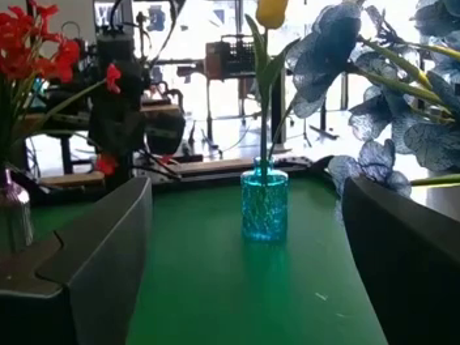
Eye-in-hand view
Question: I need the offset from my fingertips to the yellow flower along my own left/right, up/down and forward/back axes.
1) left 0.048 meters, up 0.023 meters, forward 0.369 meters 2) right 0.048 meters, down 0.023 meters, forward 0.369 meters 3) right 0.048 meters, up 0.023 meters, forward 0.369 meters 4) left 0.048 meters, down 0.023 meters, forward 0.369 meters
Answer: 3)

